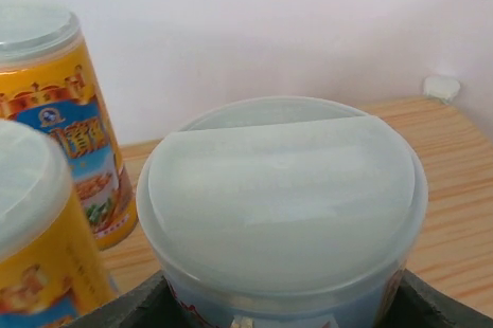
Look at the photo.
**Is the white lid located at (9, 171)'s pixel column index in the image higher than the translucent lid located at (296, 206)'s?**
No

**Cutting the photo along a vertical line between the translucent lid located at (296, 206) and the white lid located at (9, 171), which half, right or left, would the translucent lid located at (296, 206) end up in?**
Right

